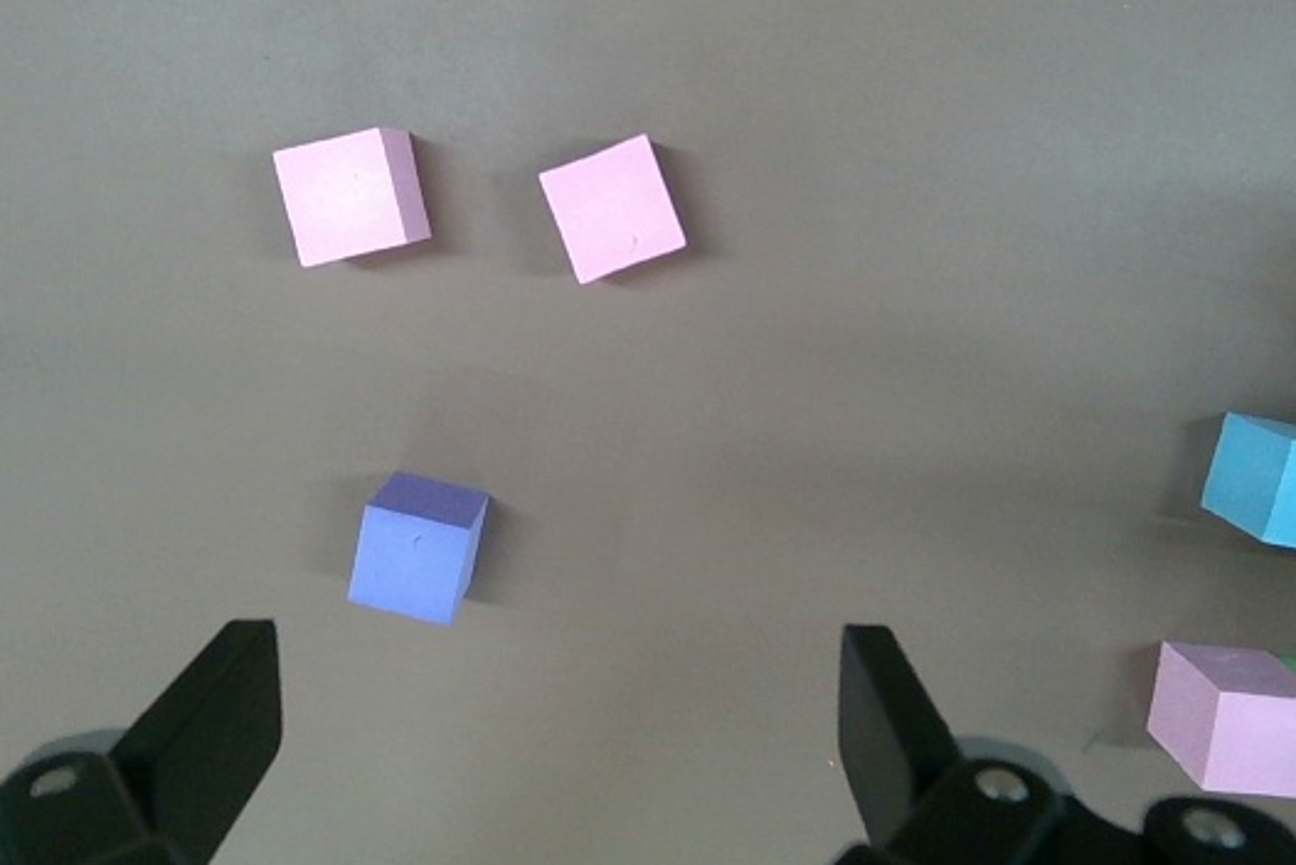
* **spatial distance the light blue cube at (x=422, y=523) to the pink block at (x=614, y=210):** 8.0 inches.
* **object width the light blue cube at (x=422, y=523):** 2.6 inches.
* **the pink block at (x=614, y=210) grasp width:** 2.3 inches.
